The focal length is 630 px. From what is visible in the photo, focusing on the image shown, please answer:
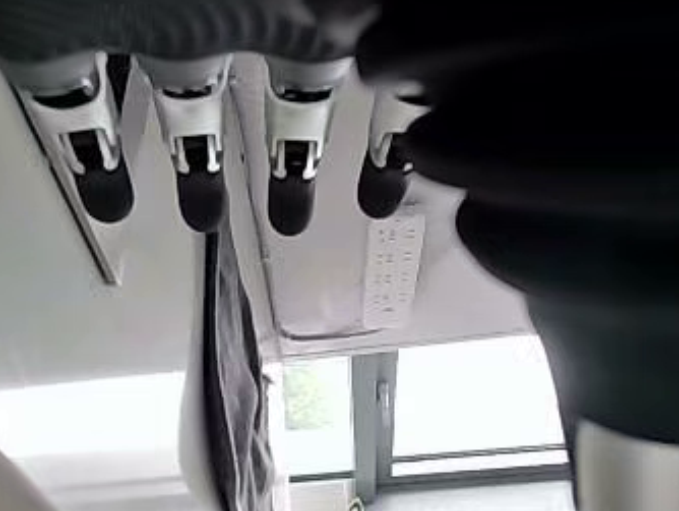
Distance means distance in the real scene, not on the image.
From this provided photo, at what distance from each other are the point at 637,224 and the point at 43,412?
164 mm

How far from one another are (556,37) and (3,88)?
155 millimetres

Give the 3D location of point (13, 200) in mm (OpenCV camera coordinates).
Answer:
(-88, -15, 169)

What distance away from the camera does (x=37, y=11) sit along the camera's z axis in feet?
0.267

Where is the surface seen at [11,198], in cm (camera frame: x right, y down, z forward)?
(-8.8, -1.5, 16.8)

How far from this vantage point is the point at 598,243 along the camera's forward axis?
0.073 metres

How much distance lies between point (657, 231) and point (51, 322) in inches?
6.63

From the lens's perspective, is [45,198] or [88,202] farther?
[45,198]

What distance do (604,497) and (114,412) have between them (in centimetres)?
18.5

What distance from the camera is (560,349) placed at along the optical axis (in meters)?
0.085

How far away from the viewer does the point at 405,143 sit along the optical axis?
0.259 feet

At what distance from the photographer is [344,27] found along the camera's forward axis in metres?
0.073

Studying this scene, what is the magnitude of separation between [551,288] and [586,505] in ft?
0.138

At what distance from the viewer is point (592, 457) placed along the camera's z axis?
0.300ft

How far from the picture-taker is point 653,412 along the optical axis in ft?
0.266

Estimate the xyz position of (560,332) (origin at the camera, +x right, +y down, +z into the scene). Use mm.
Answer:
(28, 10, 82)

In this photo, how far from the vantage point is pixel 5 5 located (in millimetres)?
81

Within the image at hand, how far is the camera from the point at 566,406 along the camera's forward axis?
0.299 feet

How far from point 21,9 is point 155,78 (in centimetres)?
4.7
